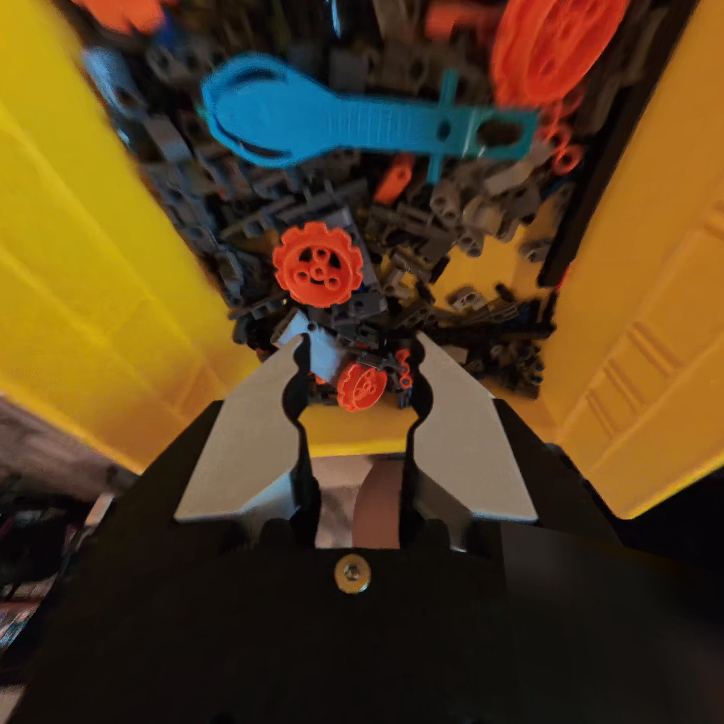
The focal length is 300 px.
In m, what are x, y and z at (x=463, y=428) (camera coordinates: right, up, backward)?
(0.027, -0.018, -0.082)

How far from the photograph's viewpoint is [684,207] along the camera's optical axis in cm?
10.0

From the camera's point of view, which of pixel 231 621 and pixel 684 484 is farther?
pixel 684 484

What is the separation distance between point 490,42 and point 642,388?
14.0 centimetres

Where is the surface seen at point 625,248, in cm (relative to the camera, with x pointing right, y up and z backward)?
(10.8, 4.6, -12.4)

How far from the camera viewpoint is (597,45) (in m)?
0.091

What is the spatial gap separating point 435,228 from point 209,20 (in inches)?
3.82

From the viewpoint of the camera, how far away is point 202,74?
9.6 cm

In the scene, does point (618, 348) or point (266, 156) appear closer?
point (266, 156)

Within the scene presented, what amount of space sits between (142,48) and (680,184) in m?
0.178

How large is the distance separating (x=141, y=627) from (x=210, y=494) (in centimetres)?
2.4

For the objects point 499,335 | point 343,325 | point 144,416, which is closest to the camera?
point 144,416

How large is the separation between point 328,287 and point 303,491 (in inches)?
3.58

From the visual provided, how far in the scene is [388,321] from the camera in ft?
0.580

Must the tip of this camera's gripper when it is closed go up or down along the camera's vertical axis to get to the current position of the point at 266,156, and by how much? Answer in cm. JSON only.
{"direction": "up", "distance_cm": 5.3}

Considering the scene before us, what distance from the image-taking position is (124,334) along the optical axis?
10.9 cm

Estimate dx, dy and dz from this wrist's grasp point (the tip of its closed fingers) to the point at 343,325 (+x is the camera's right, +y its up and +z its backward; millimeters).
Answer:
(-10, 6, -13)

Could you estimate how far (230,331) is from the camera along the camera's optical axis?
170mm

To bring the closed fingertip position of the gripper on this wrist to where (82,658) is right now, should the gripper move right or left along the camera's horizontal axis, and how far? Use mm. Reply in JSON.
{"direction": "left", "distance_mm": 40}

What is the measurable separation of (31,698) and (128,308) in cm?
10.4

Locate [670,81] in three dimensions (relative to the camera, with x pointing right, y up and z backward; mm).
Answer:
(98, 90, -97)

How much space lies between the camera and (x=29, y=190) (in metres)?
0.083

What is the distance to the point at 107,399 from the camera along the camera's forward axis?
10.3cm

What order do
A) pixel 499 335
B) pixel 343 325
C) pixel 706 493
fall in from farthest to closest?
pixel 706 493 > pixel 499 335 > pixel 343 325

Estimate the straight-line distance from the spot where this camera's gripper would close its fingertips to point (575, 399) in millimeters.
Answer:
129

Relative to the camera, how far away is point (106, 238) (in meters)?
0.104

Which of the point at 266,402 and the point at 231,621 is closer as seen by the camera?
the point at 231,621
